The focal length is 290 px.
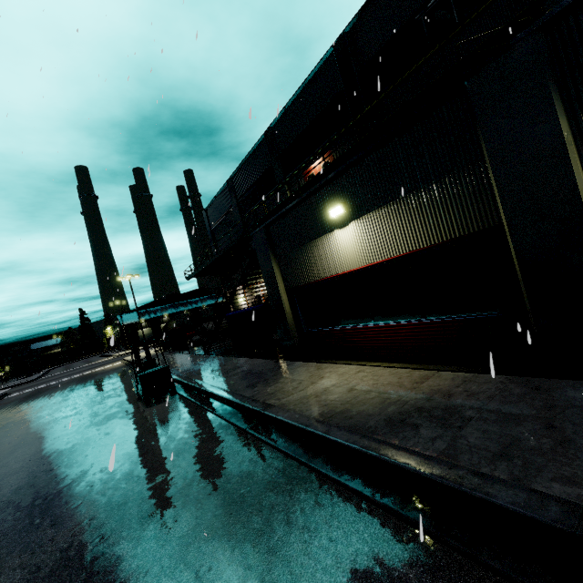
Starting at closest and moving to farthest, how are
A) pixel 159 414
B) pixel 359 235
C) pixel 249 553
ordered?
pixel 249 553, pixel 359 235, pixel 159 414

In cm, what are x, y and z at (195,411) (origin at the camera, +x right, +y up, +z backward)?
(-274, -342, -831)

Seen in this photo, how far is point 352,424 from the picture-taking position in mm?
4602

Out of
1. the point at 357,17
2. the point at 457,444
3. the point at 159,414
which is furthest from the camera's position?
the point at 357,17

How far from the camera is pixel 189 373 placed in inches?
516

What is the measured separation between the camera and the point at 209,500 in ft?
13.4

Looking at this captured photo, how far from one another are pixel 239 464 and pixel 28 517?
145 inches

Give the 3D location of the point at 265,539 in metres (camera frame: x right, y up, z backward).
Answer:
(-0.28, -2.68, -3.14)

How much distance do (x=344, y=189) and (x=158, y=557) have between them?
7.60 m

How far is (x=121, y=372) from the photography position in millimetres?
24281

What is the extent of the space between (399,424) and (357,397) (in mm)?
1399

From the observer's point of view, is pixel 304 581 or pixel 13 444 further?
pixel 13 444

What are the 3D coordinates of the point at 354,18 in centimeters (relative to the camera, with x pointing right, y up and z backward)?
(319, 1375, -1469)

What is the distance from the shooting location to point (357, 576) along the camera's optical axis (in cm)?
250

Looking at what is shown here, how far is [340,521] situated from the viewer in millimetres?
3121

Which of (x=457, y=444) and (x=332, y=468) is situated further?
(x=332, y=468)

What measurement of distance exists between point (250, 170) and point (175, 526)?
25897 millimetres

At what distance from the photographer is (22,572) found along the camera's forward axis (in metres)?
3.64

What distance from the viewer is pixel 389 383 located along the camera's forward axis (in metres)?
5.82

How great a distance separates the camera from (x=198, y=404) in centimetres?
877

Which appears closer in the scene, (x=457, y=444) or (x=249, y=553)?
(x=249, y=553)

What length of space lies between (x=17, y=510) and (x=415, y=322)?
8.54 metres

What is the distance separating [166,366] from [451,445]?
979cm
